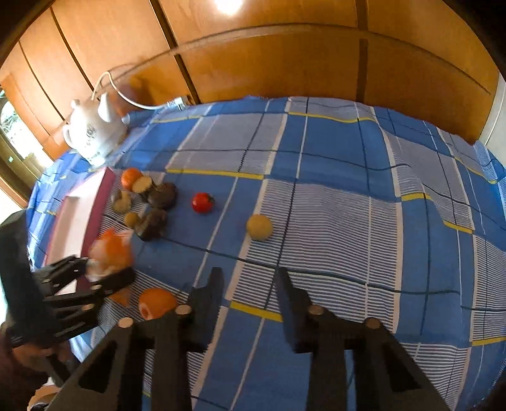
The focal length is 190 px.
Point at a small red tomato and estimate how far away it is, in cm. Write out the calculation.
Location: (202, 201)
Edges: (203, 192), (203, 213)
Apparent size = 213 - 192 = 21 px
Actual size ≈ 2.4 cm
Distance from the camera = focal length × actual size / apparent size = 190 × 2.4 / 21 = 21.7 cm
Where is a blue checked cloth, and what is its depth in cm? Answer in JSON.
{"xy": [383, 209], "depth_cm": 18.6}
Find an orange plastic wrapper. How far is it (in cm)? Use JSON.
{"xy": [109, 251], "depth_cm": 15.7}
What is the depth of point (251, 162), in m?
0.258
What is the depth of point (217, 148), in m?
0.290
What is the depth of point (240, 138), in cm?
29.0
